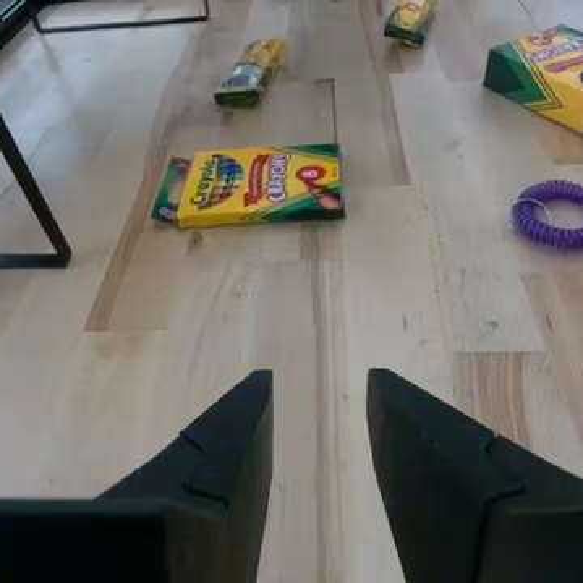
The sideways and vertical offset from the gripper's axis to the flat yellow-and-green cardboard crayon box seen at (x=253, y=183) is 25 millimetres to the left and 10 millimetres up.
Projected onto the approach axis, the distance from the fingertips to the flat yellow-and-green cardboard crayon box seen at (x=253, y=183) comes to 230 millimetres.
